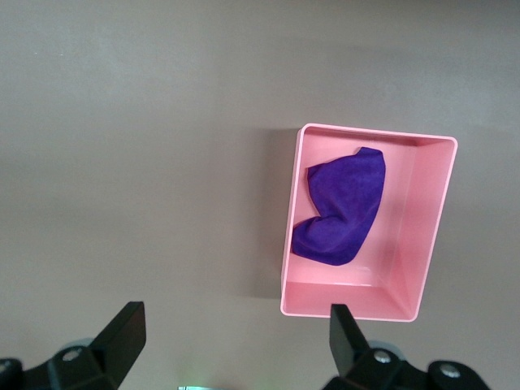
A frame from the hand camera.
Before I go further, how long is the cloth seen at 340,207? 21.0 cm
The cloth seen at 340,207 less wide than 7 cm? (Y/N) N
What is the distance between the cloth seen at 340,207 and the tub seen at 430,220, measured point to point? 14.6 cm
